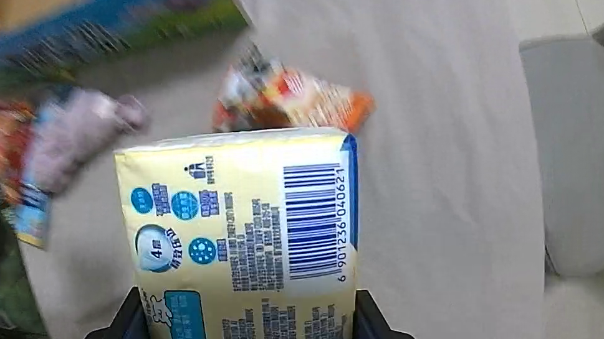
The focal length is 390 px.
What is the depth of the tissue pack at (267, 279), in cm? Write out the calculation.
Real size ≈ 5.8 cm
Opposite edges: (138, 286), (356, 275)
Size in pixels = √((356 - 138)² + (286 - 275)²) = 218 px
Depth = focal length · real size / size in pixels = 390 · 5.8 / 218 = 10.4 cm
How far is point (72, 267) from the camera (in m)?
0.32
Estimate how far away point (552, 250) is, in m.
0.43
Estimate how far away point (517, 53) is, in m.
0.23
